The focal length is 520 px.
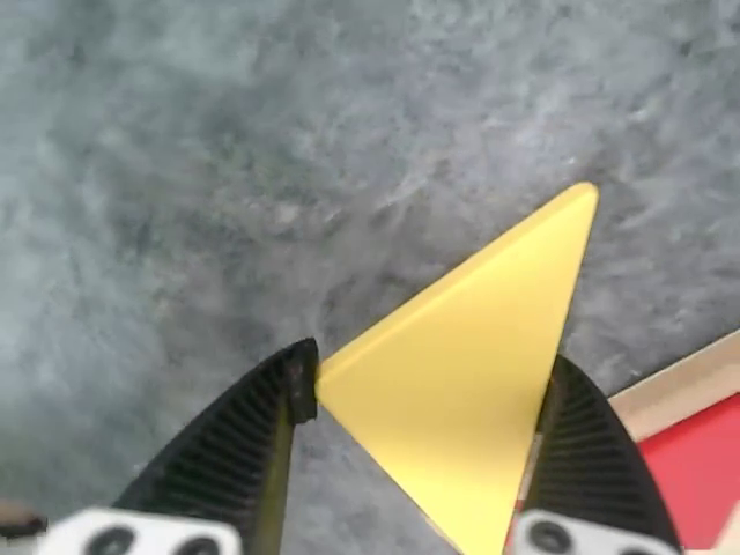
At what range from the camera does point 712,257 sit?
0.418 feet

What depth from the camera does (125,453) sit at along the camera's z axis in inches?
6.24

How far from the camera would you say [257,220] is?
125mm

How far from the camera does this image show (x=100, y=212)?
124 millimetres

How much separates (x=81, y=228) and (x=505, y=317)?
103 millimetres

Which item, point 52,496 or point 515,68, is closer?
point 515,68

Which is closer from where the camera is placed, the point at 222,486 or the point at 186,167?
the point at 222,486

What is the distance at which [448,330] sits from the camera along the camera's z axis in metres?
0.12

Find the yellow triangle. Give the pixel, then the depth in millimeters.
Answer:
(463,383), 124 millimeters

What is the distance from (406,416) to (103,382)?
0.284 ft

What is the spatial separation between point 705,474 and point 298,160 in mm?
138

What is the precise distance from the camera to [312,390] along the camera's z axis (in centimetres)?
11.7

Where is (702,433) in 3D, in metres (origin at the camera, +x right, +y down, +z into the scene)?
(0.085, 0.041, 0.138)

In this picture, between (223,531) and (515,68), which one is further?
(515,68)

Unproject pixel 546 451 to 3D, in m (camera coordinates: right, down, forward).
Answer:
(0.031, 0.032, 0.097)

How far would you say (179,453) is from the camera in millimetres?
87

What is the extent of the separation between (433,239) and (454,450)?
0.05m

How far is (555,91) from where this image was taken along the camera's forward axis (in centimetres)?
11.1
